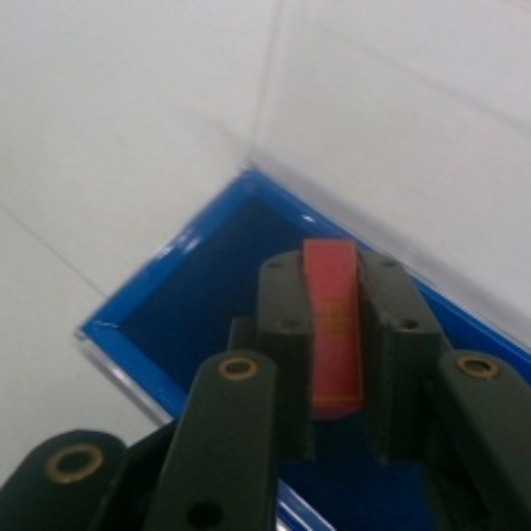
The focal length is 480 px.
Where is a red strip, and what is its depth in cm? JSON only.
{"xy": [332, 332], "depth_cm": 9.4}
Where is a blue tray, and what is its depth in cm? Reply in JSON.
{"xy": [178, 304], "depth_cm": 15.8}
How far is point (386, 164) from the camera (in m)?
0.199
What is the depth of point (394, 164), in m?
0.199
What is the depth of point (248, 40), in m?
0.236
